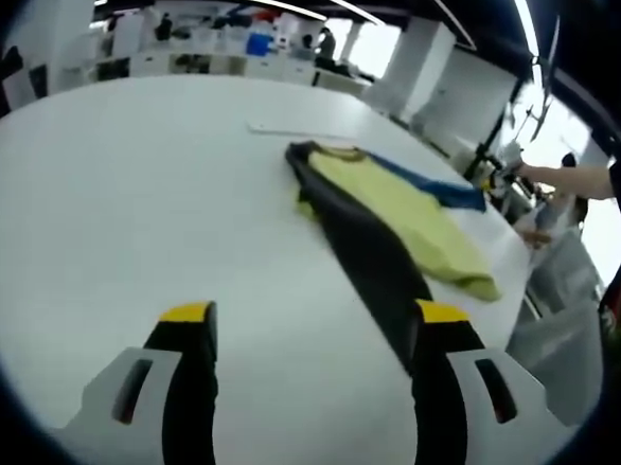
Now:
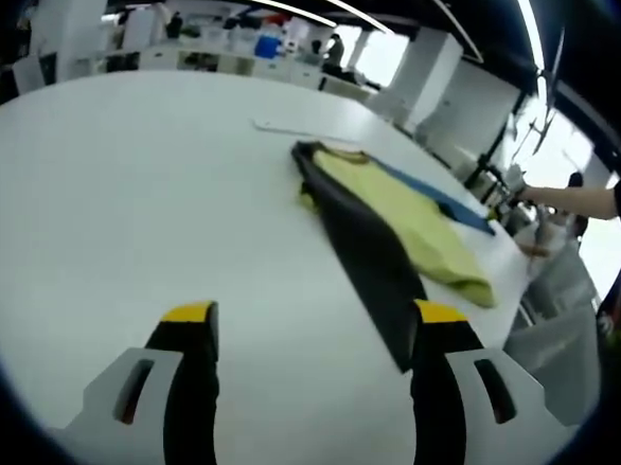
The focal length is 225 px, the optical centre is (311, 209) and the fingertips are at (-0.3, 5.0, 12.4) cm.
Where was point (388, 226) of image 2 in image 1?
[387, 226]
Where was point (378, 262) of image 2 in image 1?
[381, 265]
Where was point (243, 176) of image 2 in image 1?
[238, 183]
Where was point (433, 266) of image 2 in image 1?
[436, 265]
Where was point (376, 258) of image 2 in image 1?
[378, 262]
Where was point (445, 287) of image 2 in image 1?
[448, 285]
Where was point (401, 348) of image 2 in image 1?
[403, 349]
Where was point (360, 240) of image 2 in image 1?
[360, 243]
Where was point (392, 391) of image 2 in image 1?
[393, 391]
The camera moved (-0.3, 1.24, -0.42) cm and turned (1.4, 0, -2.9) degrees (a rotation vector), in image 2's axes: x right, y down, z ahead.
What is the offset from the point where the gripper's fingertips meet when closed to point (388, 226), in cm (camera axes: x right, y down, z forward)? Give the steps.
Same point in image 1: (387, 226)
Lens distortion: small
Corrected for the turn = (387, 226) rotated by (-1.4, 0, 2.9) degrees = (386, 235)
Disparity in y = 235 - 226 = 9 px, too small to triangulate
Estimated depth: about 27.3 cm
Right of the camera: about 9.7 cm
Down from the camera: about 2.0 cm
Offset = (right, down, depth) - fingertips = (9.7, 2.0, 27.3) - (-0.3, 5.0, 12.4) = (10.0, -3.0, 14.9) cm
Would closing now pinch that exact spot? no
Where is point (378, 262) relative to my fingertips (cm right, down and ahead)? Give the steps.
Same point in image 1: (381, 265)
Lens distortion: too large to triangulate
Estimated depth: about 24.8 cm
Right of the camera: about 7.8 cm
Down from the camera: about 6.0 cm
Offset = (right, down, depth) - fingertips = (7.8, 6.0, 24.8) - (-0.3, 5.0, 12.4) = (8.1, 1.0, 12.4) cm
Would closing now pinch that exact spot? no
